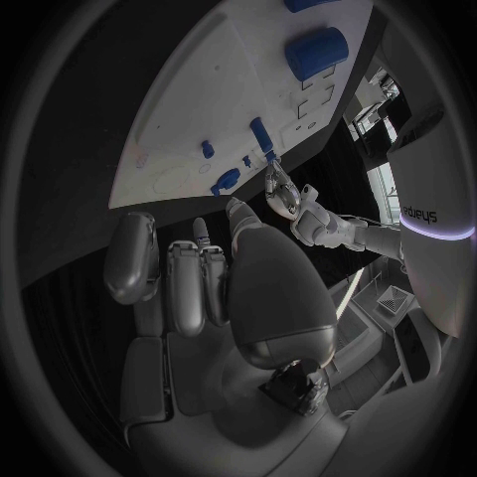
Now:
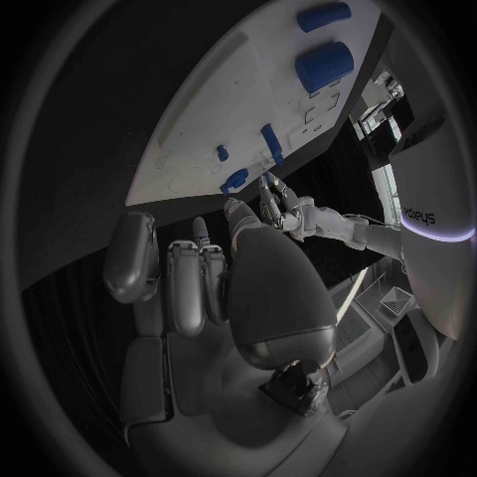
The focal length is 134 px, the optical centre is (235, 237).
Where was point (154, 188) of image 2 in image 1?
[137, 189]
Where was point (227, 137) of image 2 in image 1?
[212, 132]
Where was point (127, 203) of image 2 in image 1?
[110, 206]
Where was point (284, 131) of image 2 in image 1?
[276, 128]
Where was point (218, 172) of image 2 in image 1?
[206, 172]
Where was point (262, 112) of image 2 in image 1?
[250, 104]
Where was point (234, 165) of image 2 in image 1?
[223, 164]
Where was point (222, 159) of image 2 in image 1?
[207, 156]
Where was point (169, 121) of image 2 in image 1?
[145, 115]
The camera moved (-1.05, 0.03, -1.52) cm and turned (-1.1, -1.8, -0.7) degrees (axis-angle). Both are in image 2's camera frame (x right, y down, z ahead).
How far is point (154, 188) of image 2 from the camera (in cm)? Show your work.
Same point in image 1: (137, 189)
Lens distortion: too large to triangulate
Depth ≈ 16.8 cm
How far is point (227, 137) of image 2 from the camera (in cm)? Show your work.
Same point in image 1: (212, 132)
Lens distortion: too large to triangulate
Depth ≈ 14.3 cm
